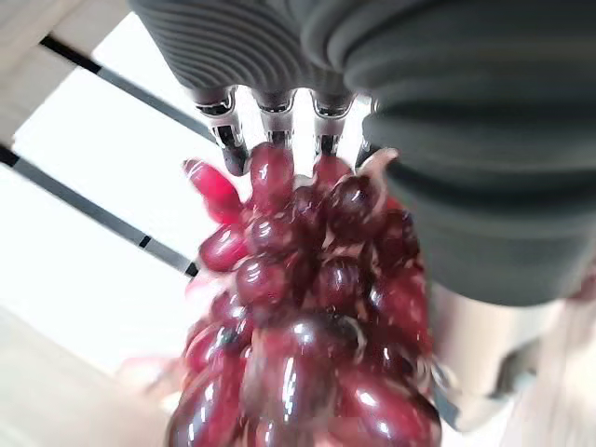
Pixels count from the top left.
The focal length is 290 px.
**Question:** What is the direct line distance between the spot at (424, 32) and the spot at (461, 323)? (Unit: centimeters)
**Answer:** 5 cm

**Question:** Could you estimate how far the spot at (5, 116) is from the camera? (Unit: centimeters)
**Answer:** 16 cm

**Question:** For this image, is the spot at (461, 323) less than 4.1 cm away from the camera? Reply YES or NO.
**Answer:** NO

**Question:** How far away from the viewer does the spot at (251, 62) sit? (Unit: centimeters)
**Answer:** 8 cm

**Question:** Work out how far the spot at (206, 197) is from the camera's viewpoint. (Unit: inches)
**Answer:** 5 in

